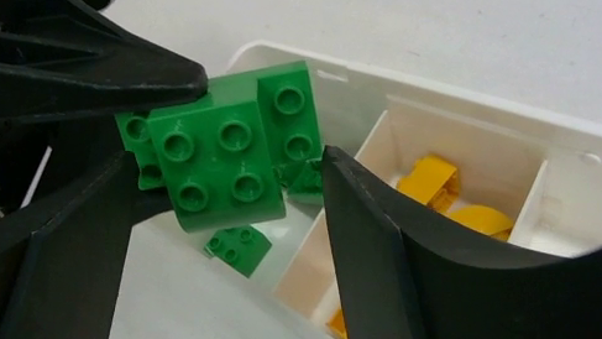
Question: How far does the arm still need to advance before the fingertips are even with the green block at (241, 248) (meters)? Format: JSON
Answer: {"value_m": 0.048}

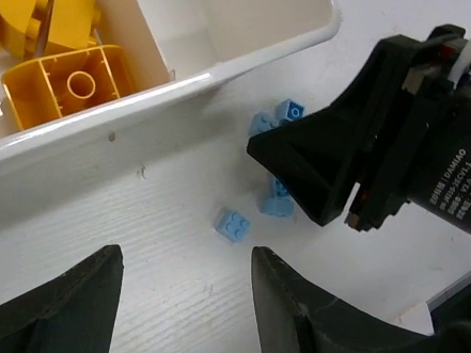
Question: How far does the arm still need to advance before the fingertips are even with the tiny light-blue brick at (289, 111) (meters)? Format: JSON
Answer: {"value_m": 0.161}

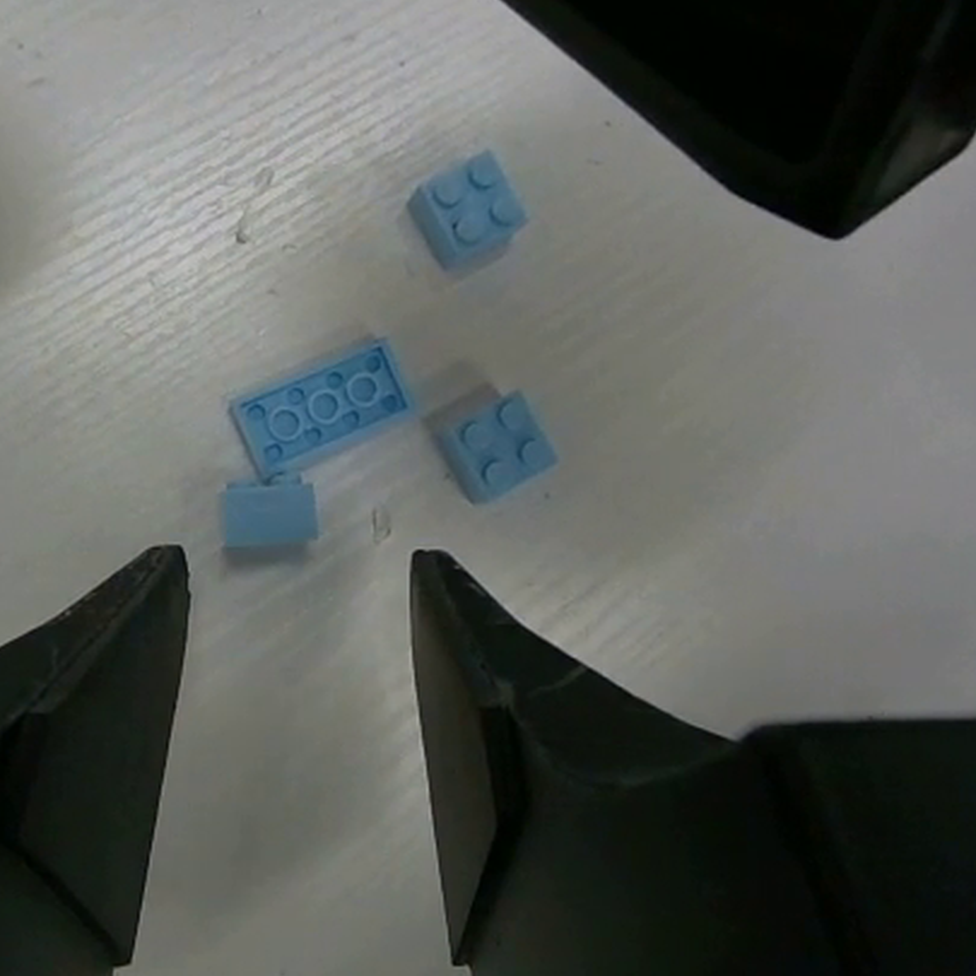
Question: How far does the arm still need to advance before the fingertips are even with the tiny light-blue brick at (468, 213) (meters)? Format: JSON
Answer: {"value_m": 0.067}

